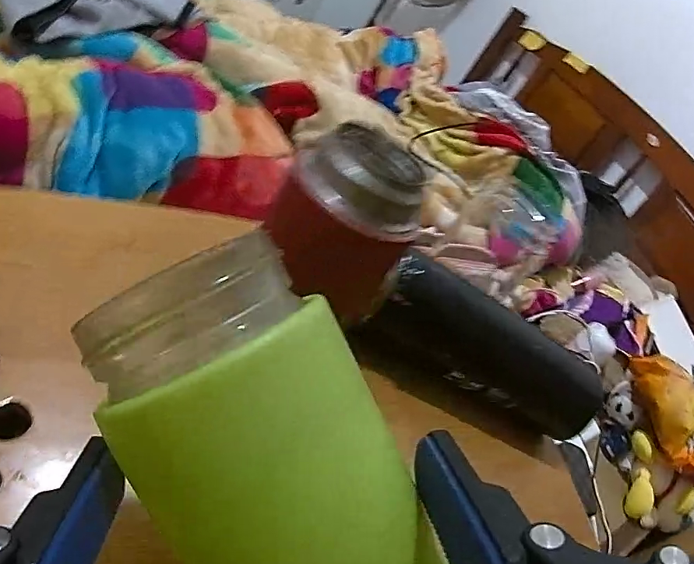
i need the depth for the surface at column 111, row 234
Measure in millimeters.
approx. 255 mm
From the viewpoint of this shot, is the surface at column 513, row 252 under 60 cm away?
yes
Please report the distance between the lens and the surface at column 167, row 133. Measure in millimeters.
approx. 442 mm
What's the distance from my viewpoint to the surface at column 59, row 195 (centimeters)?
approx. 25.4 cm
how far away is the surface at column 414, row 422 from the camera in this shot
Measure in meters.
approx. 0.276 m
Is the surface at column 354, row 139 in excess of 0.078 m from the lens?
yes
